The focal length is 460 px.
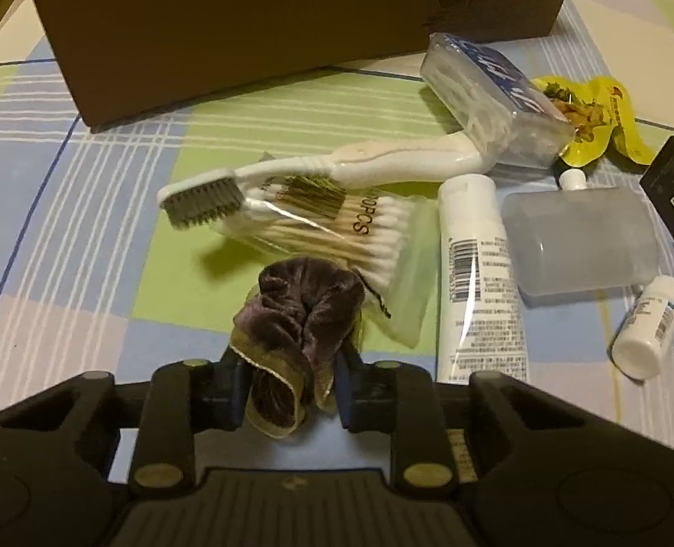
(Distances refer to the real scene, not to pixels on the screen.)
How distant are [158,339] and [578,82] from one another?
1.000 feet

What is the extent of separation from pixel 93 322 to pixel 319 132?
0.143 metres

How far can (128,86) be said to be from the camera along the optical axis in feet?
0.660

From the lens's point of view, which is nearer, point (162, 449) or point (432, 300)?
point (162, 449)

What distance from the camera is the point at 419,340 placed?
0.592 ft

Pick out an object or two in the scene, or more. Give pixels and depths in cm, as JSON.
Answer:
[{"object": "scrunchie", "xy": [298, 325], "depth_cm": 13.0}]

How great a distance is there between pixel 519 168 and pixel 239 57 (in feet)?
0.522

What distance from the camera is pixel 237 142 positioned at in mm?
221

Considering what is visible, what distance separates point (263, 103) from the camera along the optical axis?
23.5 cm

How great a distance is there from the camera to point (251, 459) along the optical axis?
0.504ft

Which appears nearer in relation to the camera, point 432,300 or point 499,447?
point 499,447

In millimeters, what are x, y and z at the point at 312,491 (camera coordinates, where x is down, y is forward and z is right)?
(31, 61, -3)

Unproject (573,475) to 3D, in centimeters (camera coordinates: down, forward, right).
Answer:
(3.2, 5.9, 3.7)

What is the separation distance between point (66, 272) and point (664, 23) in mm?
570

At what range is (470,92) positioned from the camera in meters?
0.206

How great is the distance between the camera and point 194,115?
0.227 meters

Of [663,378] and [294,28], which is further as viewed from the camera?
[294,28]

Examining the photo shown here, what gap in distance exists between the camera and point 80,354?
163mm
